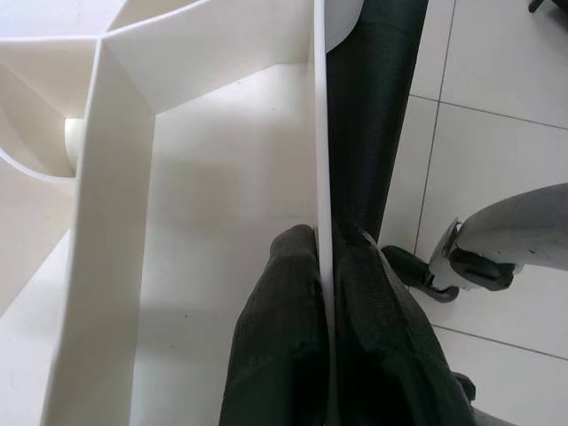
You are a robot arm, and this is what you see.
In this photo, of the point at x=382, y=266 and the point at x=213, y=96, the more distant one is the point at x=213, y=96.
The z-distance from the camera to the point at x=177, y=364 is 120 millimeters.
The distance separating the point at x=382, y=266 and the point at x=184, y=123 is roughly 115 millimeters.
Seen from the camera, the point at x=401, y=43 lies at a depth of 156 millimeters.
distance from the point at x=338, y=245 to the point at x=401, y=43 is roughly 119 millimeters
A straight line from the point at x=213, y=96 to the point at x=28, y=329 would be 120 millimeters long.
The scene depth at the point at x=28, y=329 is 142 millimeters.
Checking the point at x=184, y=123 against the point at x=338, y=245, the one with less depth is the point at x=338, y=245.
